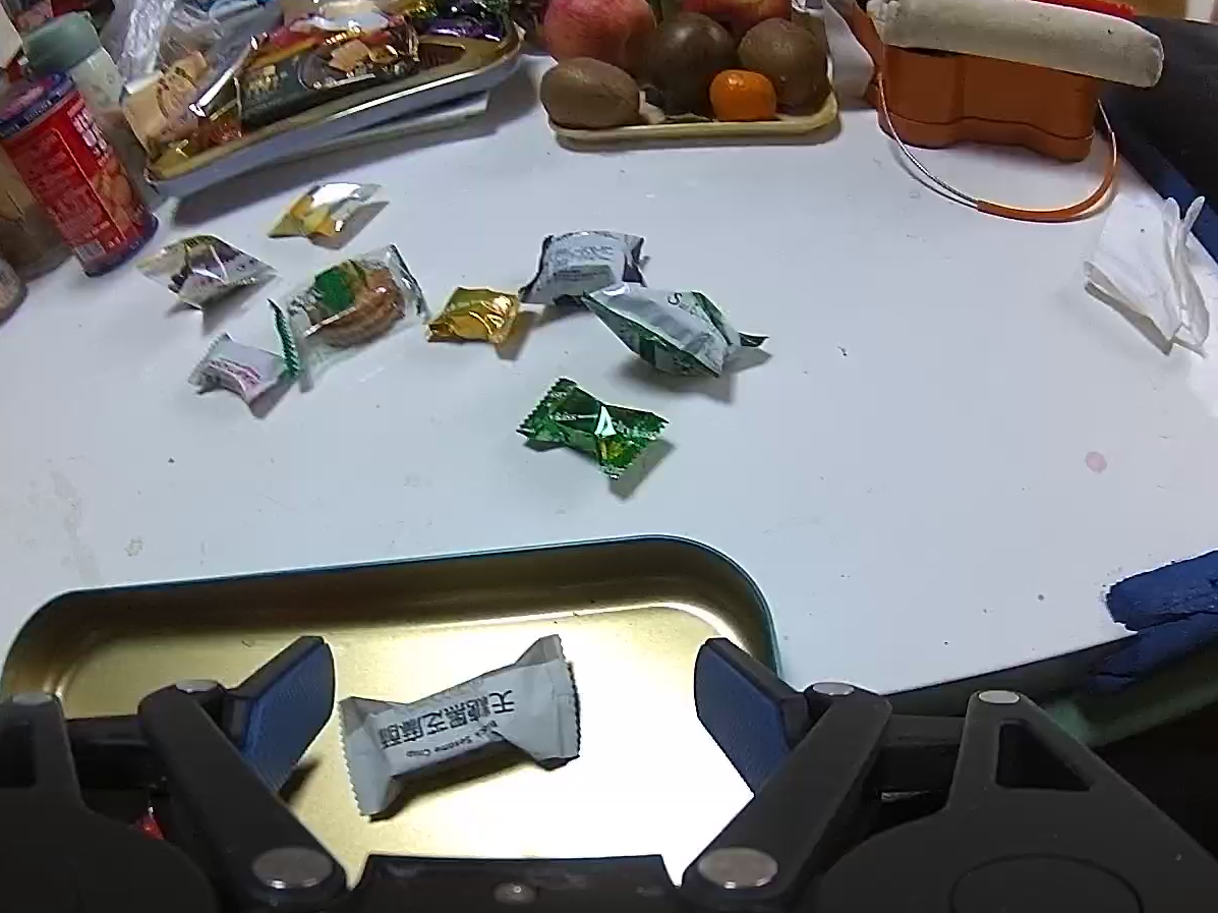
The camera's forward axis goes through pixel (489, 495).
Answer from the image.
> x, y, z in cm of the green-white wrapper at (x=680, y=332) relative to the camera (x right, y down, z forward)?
(6.5, -5.3, 30.0)
